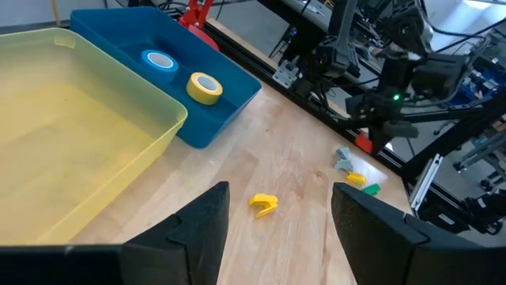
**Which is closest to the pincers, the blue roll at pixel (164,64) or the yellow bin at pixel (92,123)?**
the yellow bin

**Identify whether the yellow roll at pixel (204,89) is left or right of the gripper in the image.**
left

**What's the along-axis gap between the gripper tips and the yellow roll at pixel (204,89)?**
Roughly 350 mm ahead of the tips.

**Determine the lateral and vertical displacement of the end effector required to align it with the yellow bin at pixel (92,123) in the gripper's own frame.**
The gripper should go 213 mm to the left and 27 mm down.

